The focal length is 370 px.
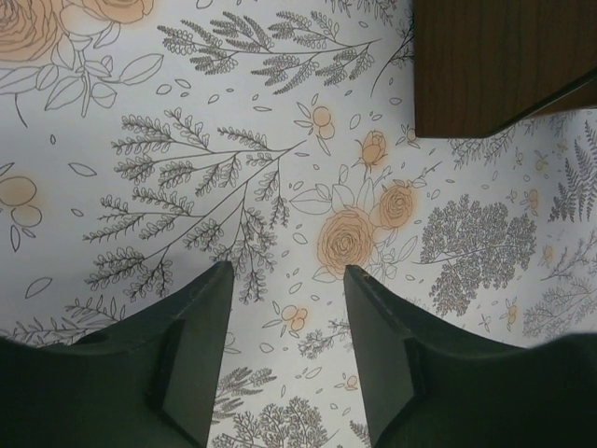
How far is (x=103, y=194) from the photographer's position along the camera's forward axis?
0.152 meters

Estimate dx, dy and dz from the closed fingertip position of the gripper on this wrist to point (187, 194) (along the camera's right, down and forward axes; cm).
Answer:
(-4.6, -3.3, 1.8)

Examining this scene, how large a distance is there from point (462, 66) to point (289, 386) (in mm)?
196

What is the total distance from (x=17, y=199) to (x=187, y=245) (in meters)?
0.068

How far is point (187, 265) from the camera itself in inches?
6.82

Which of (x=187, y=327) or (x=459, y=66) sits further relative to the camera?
(x=459, y=66)

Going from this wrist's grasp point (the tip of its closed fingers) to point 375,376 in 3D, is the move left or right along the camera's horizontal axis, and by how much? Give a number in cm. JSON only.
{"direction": "right", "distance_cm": 2.5}

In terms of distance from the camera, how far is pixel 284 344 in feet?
0.675

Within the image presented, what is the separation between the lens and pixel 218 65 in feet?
0.536

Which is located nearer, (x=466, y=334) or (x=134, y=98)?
(x=466, y=334)

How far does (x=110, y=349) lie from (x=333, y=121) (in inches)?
6.38

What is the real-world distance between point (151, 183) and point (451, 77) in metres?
0.159

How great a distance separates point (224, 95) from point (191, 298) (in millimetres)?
103

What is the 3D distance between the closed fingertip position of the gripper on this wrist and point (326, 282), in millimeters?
67

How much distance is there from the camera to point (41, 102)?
0.449 feet

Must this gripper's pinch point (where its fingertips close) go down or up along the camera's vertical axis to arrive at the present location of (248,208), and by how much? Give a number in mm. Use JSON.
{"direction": "up", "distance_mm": 27}

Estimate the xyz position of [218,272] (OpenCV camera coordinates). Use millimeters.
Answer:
(-26, 16, 131)

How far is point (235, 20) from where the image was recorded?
0.535ft

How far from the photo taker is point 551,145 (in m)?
0.285

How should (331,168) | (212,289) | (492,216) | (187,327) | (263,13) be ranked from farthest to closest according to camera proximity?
1. (492,216)
2. (331,168)
3. (263,13)
4. (212,289)
5. (187,327)

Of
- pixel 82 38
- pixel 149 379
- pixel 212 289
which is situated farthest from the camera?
pixel 82 38

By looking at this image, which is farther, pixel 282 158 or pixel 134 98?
pixel 282 158

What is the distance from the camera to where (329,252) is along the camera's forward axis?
8.20 inches

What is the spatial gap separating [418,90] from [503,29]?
56 mm

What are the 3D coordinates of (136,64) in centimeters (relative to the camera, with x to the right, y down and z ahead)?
(-6.3, -6.7, 14.9)

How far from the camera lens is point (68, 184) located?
146 mm

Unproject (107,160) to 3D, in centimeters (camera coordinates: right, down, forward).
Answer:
(-7.6, -2.8, 15.0)
